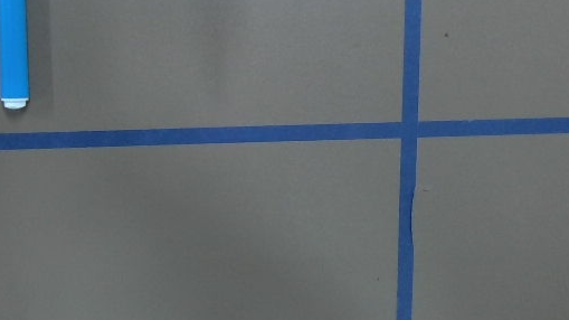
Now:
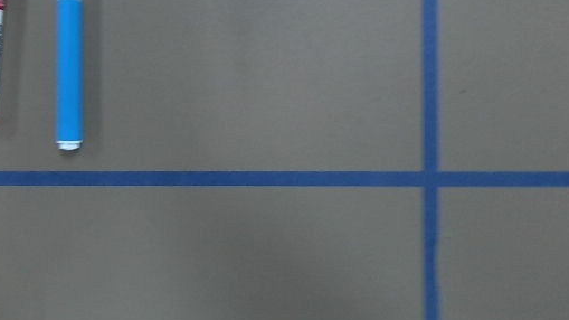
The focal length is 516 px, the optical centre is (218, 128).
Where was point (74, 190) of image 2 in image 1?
[23, 153]
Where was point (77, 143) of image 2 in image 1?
[23, 101]
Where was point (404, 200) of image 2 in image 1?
[383, 153]
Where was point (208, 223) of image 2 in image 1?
[176, 184]
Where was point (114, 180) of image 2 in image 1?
[69, 141]
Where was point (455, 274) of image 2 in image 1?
[433, 227]
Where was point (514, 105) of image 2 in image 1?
[498, 50]
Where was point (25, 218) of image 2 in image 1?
out of view
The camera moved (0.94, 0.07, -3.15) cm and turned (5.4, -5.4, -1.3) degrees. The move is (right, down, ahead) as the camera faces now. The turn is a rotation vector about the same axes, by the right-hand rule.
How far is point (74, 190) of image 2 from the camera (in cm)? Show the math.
Same point in image 1: (23, 153)
Lens distortion: small
Corrected for the turn = (23, 153) rotated by (-5.4, 5.4, 1.3) degrees = (74, 197)
Shift in y = 197 - 190 = 7 px, too small to triangulate
Depth ~ 35.0 cm
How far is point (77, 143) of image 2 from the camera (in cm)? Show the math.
Same point in image 1: (23, 101)
Lens distortion: small
Corrected for the turn = (23, 101) rotated by (-5.4, 5.4, 1.3) degrees = (77, 146)
Shift in y = 146 - 143 = 3 px, too small to triangulate
Depth ~ 34.5 cm
